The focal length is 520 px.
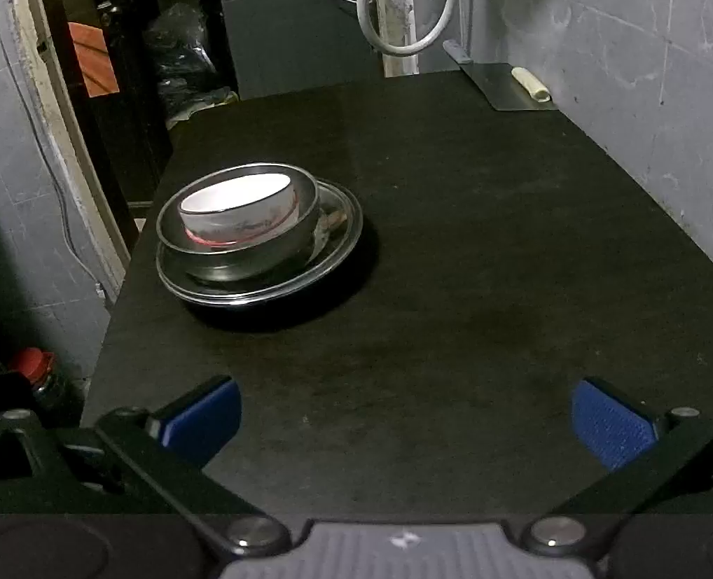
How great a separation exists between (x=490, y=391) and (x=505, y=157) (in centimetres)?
29.2

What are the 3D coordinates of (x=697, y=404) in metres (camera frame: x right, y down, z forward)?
(0.200, 0.072, 0.254)

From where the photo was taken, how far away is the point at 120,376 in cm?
34.3

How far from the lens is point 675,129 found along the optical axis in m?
0.36

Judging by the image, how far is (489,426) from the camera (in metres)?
0.28

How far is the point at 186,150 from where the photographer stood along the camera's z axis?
0.61 metres

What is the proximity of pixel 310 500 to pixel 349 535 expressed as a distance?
0.718ft

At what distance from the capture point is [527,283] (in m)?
0.36

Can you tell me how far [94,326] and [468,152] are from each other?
1.14m

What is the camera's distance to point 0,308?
1.16 metres

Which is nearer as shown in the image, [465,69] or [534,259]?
[534,259]

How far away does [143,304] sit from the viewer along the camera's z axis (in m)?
0.40

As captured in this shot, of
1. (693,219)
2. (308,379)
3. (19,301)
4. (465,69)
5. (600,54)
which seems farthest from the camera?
(19,301)

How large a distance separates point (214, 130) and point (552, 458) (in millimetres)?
575

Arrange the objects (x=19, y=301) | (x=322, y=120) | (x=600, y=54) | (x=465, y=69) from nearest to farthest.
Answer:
(x=600, y=54)
(x=322, y=120)
(x=465, y=69)
(x=19, y=301)

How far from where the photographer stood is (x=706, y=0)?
0.891 feet

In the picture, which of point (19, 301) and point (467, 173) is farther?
point (19, 301)

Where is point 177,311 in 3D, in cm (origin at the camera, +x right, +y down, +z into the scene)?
(-13.9, 1.8, 38.7)

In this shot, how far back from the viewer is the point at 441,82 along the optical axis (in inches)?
26.76

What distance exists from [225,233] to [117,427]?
27.2 cm

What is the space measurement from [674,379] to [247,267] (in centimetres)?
28.8

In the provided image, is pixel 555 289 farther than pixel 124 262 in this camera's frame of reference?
No

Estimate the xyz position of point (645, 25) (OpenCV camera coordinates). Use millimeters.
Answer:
(249, -230, 359)
